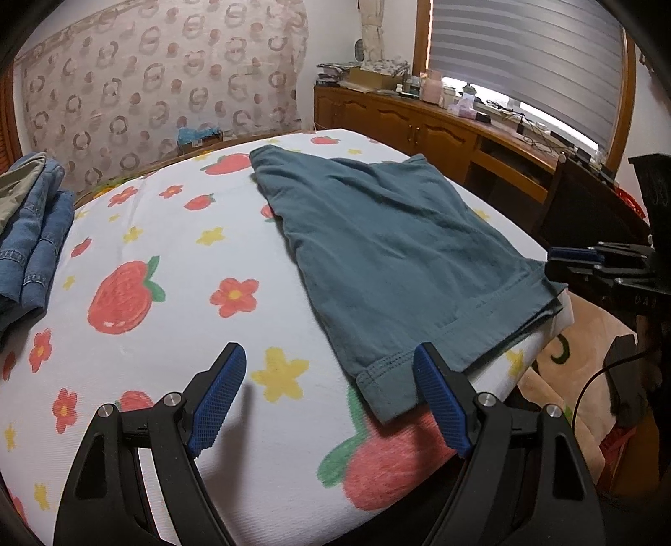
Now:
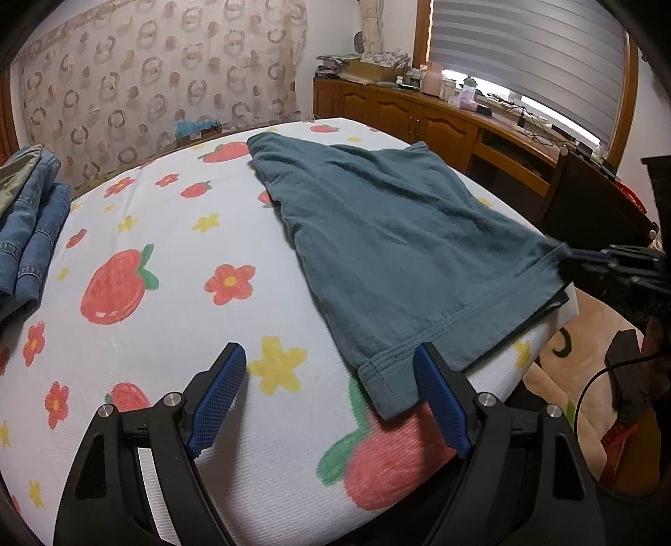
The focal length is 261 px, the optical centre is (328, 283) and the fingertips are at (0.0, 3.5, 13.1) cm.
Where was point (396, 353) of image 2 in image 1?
[392, 360]
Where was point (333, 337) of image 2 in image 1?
[333, 349]
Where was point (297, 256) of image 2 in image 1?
[298, 271]
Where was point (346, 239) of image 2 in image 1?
[346, 254]
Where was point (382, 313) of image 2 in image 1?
[380, 325]
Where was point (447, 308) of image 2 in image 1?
[442, 320]
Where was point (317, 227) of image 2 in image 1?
[318, 243]
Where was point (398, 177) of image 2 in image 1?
[397, 191]
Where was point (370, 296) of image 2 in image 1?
[369, 310]
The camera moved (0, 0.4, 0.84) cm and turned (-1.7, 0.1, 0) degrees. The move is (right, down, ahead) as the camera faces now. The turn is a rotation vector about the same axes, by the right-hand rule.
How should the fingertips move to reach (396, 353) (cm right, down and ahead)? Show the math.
In image 1: (392, 360)
Lens distortion: small
Without the rotation = (392, 360) rotated by (1.7, -0.1, 0) degrees = (391, 352)
Disparity in x = 391 - 396 = -5 px, too small to triangulate
Depth by eye ≈ 12.1 cm
Right of the camera ≈ 3.3 cm
Down from the camera ≈ 3.4 cm
Offset = (right, down, depth) - fingertips = (3.3, 3.4, 12.1) - (0.0, 3.5, 13.1) = (3.3, -0.1, -1.0) cm
Would the fingertips close on that exact spot? maybe
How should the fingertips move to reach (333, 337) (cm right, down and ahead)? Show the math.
In image 1: (333, 349)
Lens distortion: small
Without the rotation = (333, 349) rotated by (1.7, -0.1, 0) degrees = (333, 341)
Disparity in y = 341 - 337 = 4 px, too small to triangulate
Depth by eye ≈ 13.9 cm
Right of the camera = (x - centre x) · depth / focal length = (333 - 328) · 13.9 / 261 = 0.3 cm
Down from the camera = (y - centre y) · depth / focal length = (337 - 283) · 13.9 / 261 = 2.9 cm
Offset = (right, down, depth) - fingertips = (0.3, 2.9, 13.9) - (0.0, 3.5, 13.1) = (0.3, -0.6, 0.8) cm
Would the fingertips close on that exact spot? maybe
